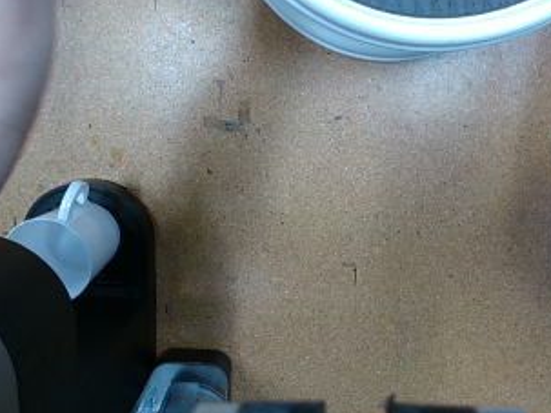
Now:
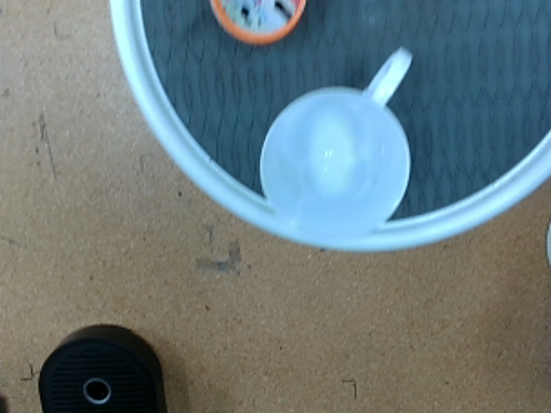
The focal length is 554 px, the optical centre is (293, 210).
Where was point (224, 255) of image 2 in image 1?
[233, 115]
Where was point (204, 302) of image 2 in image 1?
[206, 165]
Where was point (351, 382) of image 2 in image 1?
[352, 267]
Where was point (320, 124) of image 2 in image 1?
out of view
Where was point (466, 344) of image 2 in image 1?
[475, 235]
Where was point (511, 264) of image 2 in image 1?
[532, 151]
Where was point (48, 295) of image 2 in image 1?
[42, 141]
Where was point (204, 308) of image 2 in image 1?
[206, 171]
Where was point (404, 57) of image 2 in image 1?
out of view
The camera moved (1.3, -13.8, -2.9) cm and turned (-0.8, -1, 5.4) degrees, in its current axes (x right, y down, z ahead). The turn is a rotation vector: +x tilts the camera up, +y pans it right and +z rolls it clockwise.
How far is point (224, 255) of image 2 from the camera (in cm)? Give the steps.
In image 1: (233, 115)
Lens distortion: small
With the camera's turn undone = (233, 115) rotated by (0.8, 1, -5.4) degrees = (234, 113)
Parallax in y = 113 - 255 = -142 px
Pixels from centre = 113 - 210 = -97 px
Depth = (focal length * move down - pixels from centre * move ahead) / parallax = (554 * (-13.8) - (-97) * (-2.9)) / (-142) = (-7645.2 - 281.3) / (-142) = -7926.5 / (-142) = 55.8 cm
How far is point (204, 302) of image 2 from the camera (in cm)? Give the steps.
In image 1: (206, 165)
Lens distortion: small
With the camera's turn undone = (206, 165) rotated by (0.8, 1, -5.4) degrees = (212, 165)
Parallax in y = 165 - 302 = -137 px
Pixels from centre = 165 - 210 = -45 px
Depth = (focal length * move down - pixels from centre * move ahead) / parallax = (554 * (-13.8) - (-45) * (-2.9)) / (-137) = (-7645.2 - 130.5) / (-137) = -7775.7 / (-137) = 56.8 cm
